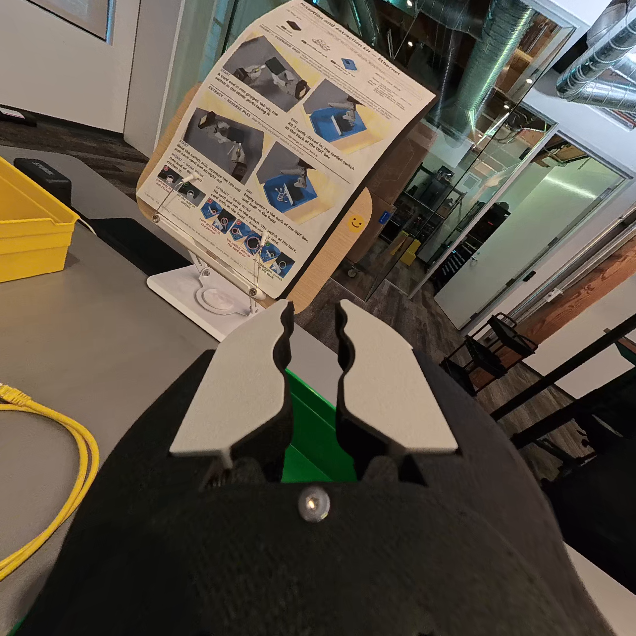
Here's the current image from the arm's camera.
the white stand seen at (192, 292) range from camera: 53.9 cm
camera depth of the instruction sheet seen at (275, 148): 39.5 cm
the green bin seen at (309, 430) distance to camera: 38.6 cm
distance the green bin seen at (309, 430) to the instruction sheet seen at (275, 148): 41.7 cm
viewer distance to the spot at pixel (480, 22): 296.9 cm
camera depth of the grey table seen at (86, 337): 36.7 cm
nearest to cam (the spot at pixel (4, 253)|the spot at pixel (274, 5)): The spot at pixel (4, 253)
